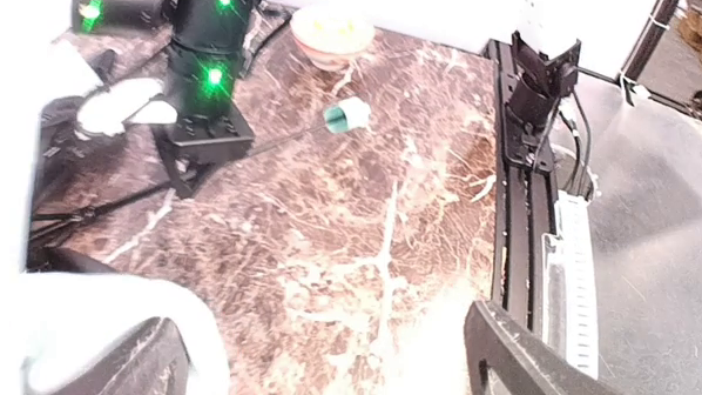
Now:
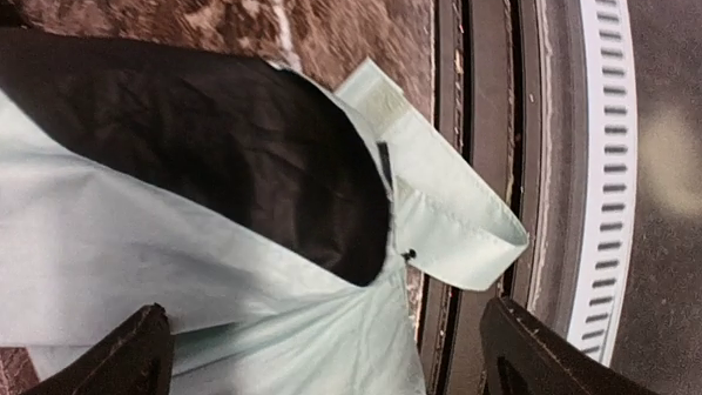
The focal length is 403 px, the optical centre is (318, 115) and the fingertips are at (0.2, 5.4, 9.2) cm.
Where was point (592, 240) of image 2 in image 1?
out of view
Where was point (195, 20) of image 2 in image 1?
[334, 360]
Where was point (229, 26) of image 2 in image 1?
[356, 371]
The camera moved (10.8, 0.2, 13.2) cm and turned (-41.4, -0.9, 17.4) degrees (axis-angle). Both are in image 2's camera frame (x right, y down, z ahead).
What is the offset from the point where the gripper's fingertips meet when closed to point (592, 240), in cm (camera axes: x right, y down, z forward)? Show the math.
Match in image 1: out of view, so can't triangulate
Depth by eye ≈ 17.9 cm
Right of the camera ≈ 15.0 cm
Down from the camera ≈ 6.8 cm
From the fingertips = (right, down, depth) - fingertips = (15.0, 6.8, 17.9) - (0.2, 5.4, 9.2) = (14.8, 1.4, 8.7) cm
If I closed now, would that point be between the fingertips? no
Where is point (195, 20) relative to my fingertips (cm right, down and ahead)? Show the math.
Match in image 1: (334, 360)
Lens distortion: too large to triangulate
Depth by eye ≈ 20.9 cm
Right of the camera ≈ -6.7 cm
Down from the camera ≈ -5.2 cm
From the fingertips = (right, down, depth) - fingertips = (-6.7, -5.2, 20.9) - (0.2, 5.4, 9.2) = (-6.9, -10.6, 11.7) cm
If I closed now, would that point be between the fingertips? no
